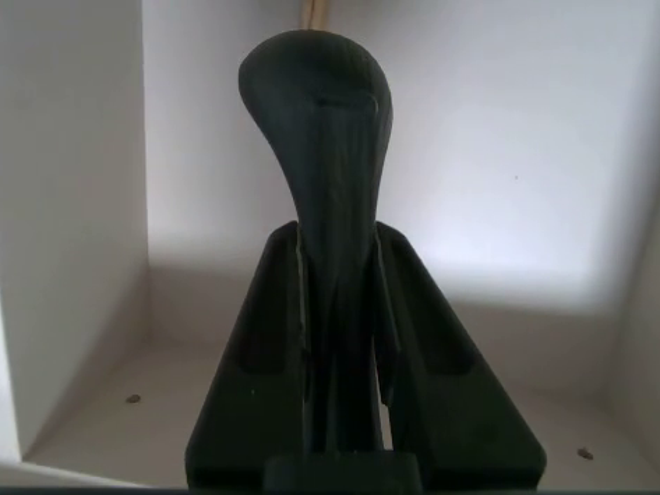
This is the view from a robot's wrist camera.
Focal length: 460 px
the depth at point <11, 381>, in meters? The camera is 0.205 meters from point <11, 381>.
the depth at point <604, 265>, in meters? The camera is 0.311 meters from point <604, 265>.
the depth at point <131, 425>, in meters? The camera is 0.246 meters from point <131, 425>.
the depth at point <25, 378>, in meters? The camera is 0.214 meters from point <25, 378>.
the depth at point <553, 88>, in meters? The camera is 0.289 meters from point <553, 88>.
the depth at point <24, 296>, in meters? The camera is 0.207 meters from point <24, 296>.
